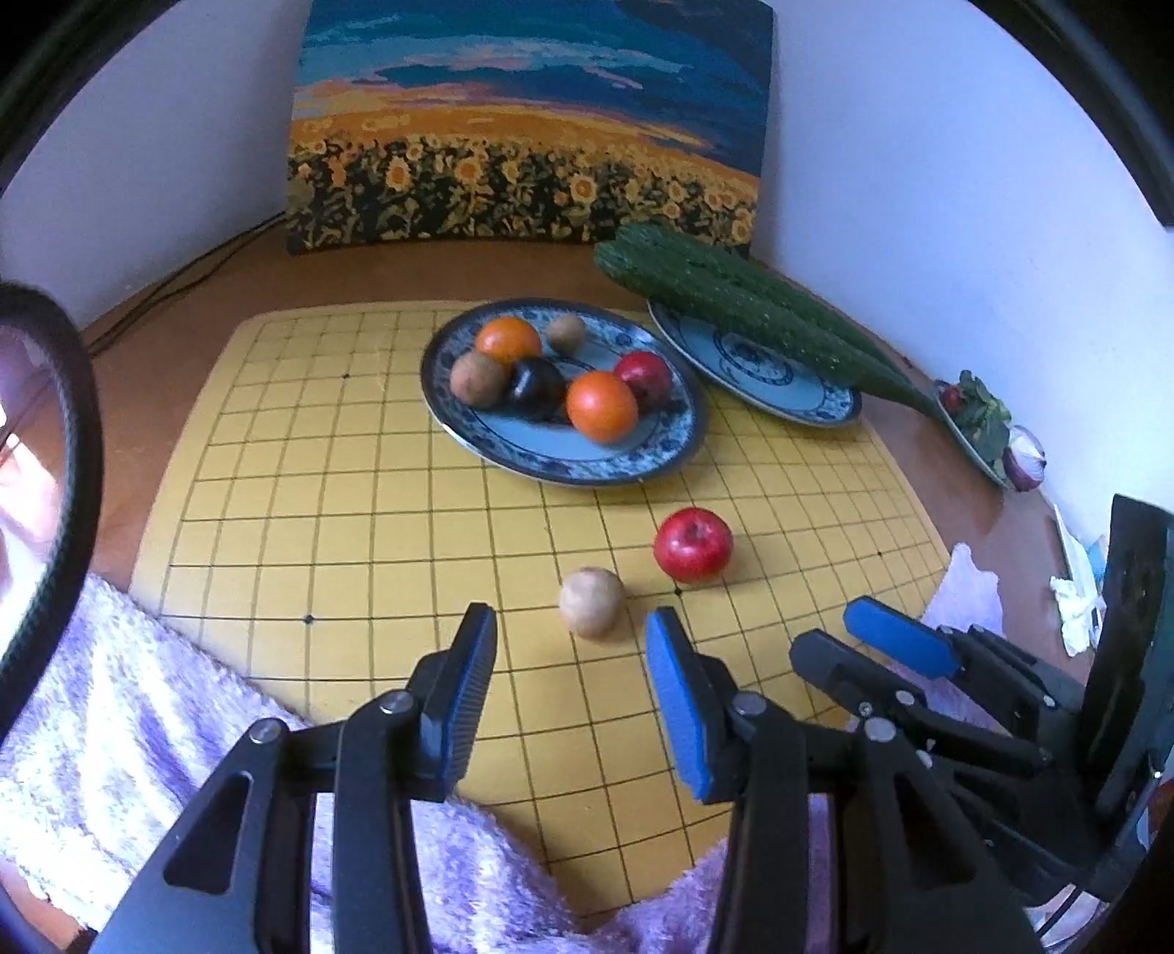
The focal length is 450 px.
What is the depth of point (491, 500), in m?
0.18
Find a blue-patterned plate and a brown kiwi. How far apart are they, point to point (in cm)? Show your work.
Blue-patterned plate: at (646, 456), depth ≈ 20.8 cm
Brown kiwi: at (591, 600), depth ≈ 14.4 cm
Offset in the image plane ≈ 6.1 cm
Depth offset = 20.8 - 14.4 = 6.4 cm
Straight-line distance = √(offset in the image plane² + depth offset²) = √(6.1² + 6.4²) = 8.8 cm
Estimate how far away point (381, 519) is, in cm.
16.7
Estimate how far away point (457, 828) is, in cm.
10.2
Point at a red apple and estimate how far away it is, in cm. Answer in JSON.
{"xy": [692, 544], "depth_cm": 15.9}
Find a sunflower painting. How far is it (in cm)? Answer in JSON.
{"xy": [529, 125], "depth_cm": 30.0}
